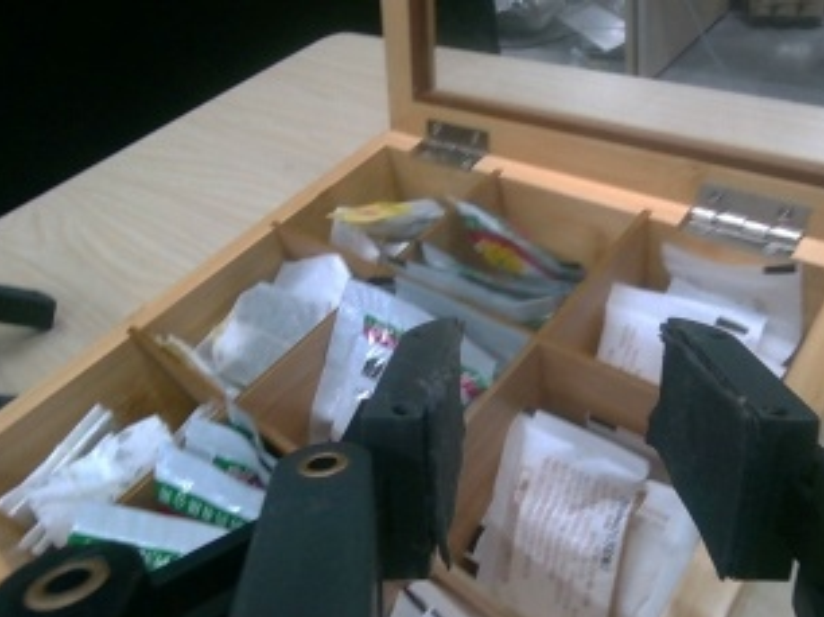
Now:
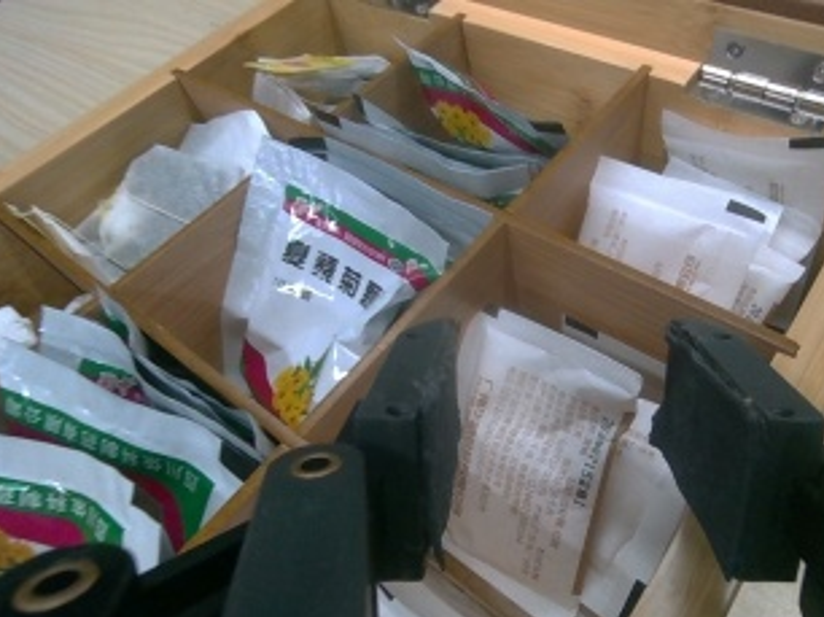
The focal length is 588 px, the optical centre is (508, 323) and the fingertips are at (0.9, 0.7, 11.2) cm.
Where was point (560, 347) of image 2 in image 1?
[584, 440]
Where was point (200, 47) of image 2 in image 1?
[292, 202]
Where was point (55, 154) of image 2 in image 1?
[184, 294]
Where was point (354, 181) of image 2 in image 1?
[417, 312]
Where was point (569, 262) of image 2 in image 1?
[590, 372]
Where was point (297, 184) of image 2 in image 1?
[374, 314]
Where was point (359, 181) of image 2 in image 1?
[422, 311]
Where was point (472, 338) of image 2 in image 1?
[514, 434]
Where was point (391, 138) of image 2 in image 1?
[447, 277]
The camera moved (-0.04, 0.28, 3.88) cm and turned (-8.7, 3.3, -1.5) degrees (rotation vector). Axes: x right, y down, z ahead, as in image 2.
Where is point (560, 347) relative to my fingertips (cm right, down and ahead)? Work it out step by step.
In image 1: (584, 440)
Lens distortion: small
With the camera's turn undone = (584, 440) rotated by (8.7, -3.3, 1.5) degrees = (547, 350)
Disparity in x = 547 − 560 = -13 px
Pixels from centre = 547 − 508 = 39 px
Depth = (focal length × move right − pixels from centre × move ahead) / disparity = (588 × (-0.04) − 39 × 3.88) / (-13) = (-23.52 − 151.32) / (-13) = -174.84 / (-13) = 13.4 cm
Right of the camera = (x − centre x) × depth / focal length = (560 − 508) × 13.4 / 588 = 1.2 cm
Down from the camera = (y − centre y) × depth / focal length = (347 − 323) × 13.4 / 588 = 0.5 cm
Offset = (right, down, depth) − fingertips = (1.2, 0.5, 13.4) − (0.9, 0.7, 11.2) = (0.3, -0.2, 2.2) cm
Between the fingers? no
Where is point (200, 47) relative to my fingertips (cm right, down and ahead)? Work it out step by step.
In image 1: (292, 202)
Lens distortion: too large to triangulate
Depth by eye ≈ 20.6 cm
Right of the camera ≈ -10.9 cm
Down from the camera ≈ -9.8 cm
Offset = (right, down, depth) − fingertips = (-10.9, -9.8, 20.6) − (0.9, 0.7, 11.2) = (-11.8, -10.5, 9.4) cm
Between the fingers? no
